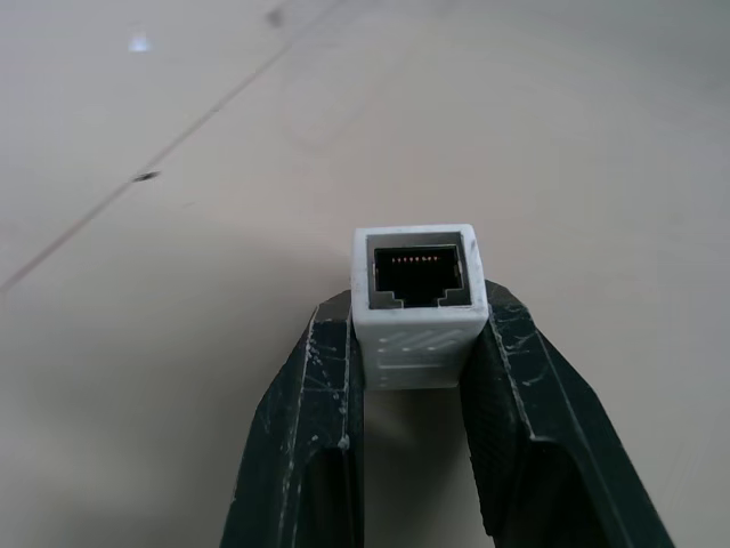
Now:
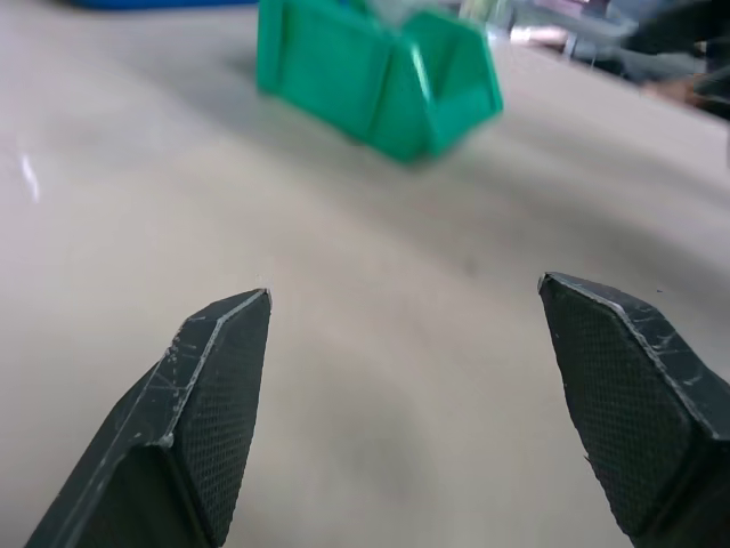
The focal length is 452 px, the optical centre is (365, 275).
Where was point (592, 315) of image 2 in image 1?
on the gripper
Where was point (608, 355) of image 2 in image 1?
on the gripper
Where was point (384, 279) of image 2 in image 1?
out of view
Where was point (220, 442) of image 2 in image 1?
on the gripper
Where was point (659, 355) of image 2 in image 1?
on the gripper
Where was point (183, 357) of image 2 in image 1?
on the gripper
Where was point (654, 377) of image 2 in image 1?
on the gripper
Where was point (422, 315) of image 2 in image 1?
out of view
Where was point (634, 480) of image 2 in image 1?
on the gripper
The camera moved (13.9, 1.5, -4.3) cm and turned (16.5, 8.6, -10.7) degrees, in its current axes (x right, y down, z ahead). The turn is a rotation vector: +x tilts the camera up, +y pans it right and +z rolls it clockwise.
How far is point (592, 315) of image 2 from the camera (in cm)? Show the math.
Same point in image 1: it moves with the camera, so can't triangulate
Depth by eye ≈ 7.8 cm
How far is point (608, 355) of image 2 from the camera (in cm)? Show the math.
Same point in image 1: it moves with the camera, so can't triangulate
Depth by eye ≈ 7.4 cm
